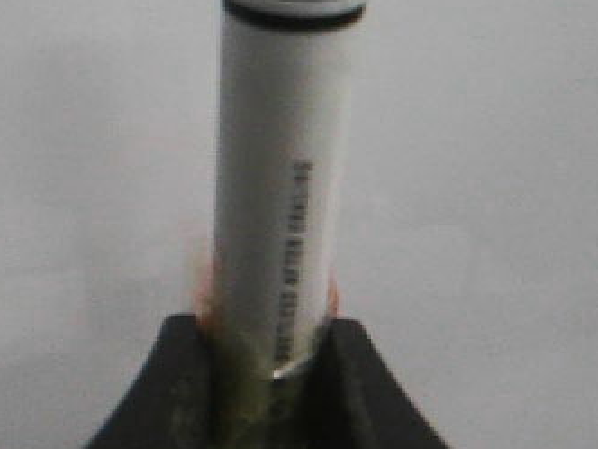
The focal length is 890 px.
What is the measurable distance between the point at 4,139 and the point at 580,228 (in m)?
0.146

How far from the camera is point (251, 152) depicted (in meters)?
0.085

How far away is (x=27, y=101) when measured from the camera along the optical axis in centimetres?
15.7

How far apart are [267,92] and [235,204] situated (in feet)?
0.045

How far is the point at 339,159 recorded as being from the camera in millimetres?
89

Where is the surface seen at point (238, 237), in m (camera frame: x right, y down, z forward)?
(-0.006, 0.001, 0.092)

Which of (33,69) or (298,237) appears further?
(33,69)

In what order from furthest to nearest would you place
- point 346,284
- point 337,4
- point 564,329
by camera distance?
1. point 564,329
2. point 346,284
3. point 337,4

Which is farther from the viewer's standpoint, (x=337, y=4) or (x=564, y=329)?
(x=564, y=329)

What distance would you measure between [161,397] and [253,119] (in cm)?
3.0

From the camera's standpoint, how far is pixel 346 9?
78 mm

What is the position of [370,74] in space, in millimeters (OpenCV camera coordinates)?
(15, -30, 180)

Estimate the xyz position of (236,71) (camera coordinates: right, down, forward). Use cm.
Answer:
(-0.6, -1.4, 8.2)

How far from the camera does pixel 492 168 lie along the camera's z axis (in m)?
0.207

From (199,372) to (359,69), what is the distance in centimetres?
9.6

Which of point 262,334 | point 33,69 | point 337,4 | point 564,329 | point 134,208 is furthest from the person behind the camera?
point 564,329

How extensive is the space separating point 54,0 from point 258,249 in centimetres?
8.0

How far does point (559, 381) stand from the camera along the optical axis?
236 mm

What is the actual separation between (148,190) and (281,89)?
0.099 meters

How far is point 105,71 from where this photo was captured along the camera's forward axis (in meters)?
0.160

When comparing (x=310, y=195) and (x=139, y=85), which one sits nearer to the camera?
(x=310, y=195)

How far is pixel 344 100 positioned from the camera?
0.279 feet

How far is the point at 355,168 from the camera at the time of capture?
19.0cm
